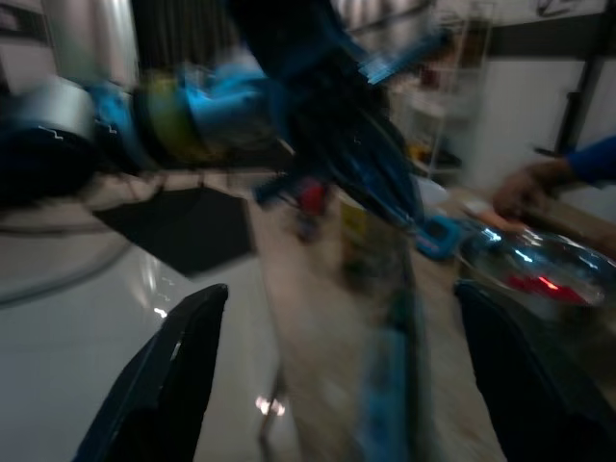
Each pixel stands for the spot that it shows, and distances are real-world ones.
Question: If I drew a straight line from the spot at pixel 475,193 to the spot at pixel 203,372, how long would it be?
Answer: Somewhere around 918 millimetres.

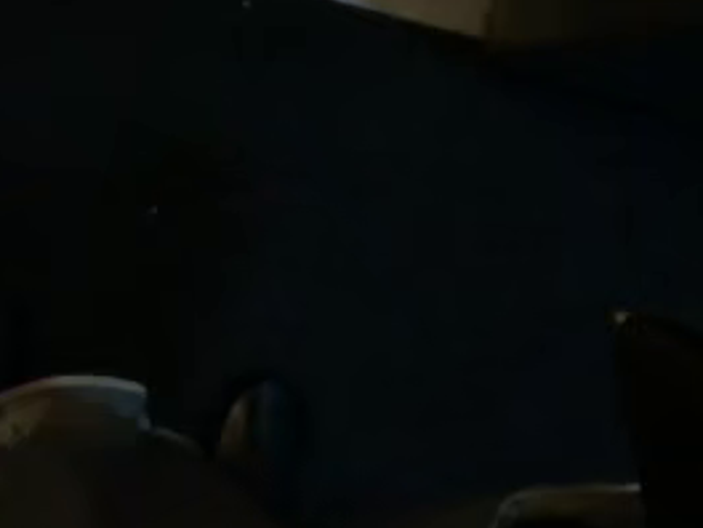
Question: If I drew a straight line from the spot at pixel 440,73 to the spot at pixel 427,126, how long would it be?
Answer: Somewhere around 36 millimetres.

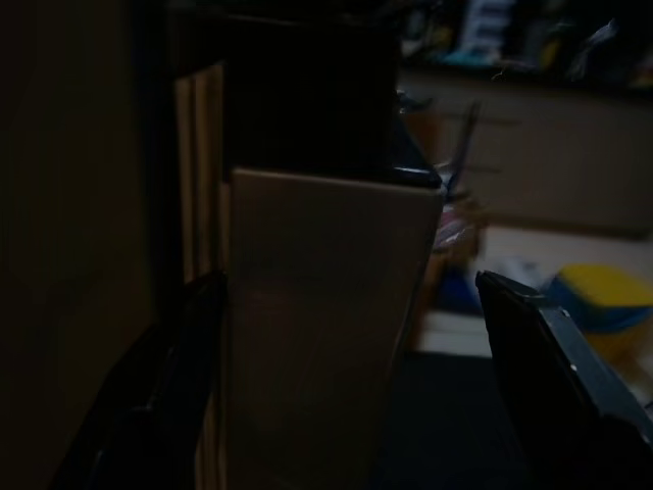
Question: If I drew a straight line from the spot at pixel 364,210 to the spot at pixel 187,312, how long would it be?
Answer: Somewhere around 42 millimetres.

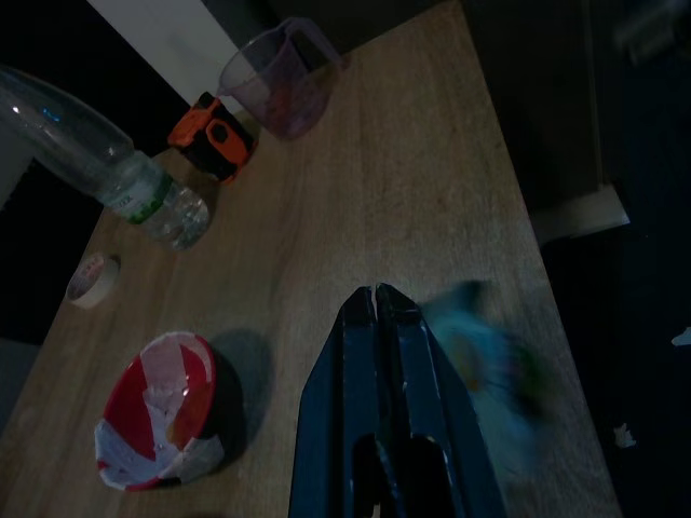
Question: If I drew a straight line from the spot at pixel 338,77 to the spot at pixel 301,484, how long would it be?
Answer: Somewhere around 581 millimetres.

